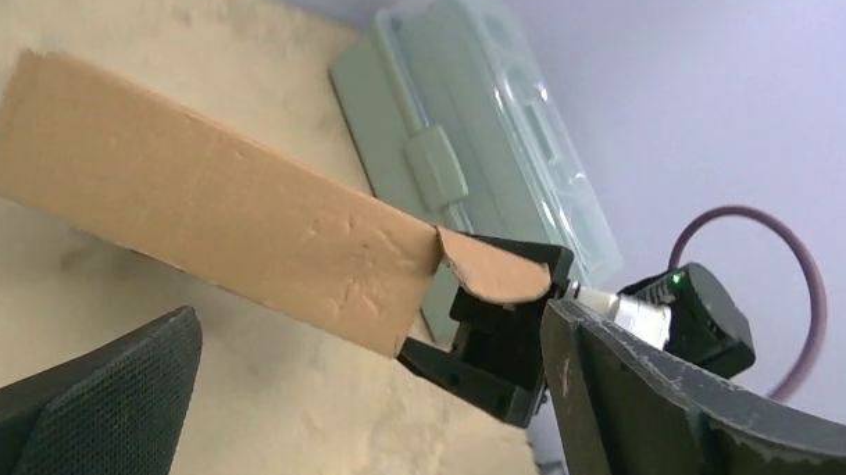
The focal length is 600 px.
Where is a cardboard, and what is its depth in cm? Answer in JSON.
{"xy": [106, 157], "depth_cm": 24.9}
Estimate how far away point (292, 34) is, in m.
0.777
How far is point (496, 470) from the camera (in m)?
0.761
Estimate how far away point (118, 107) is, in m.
0.247
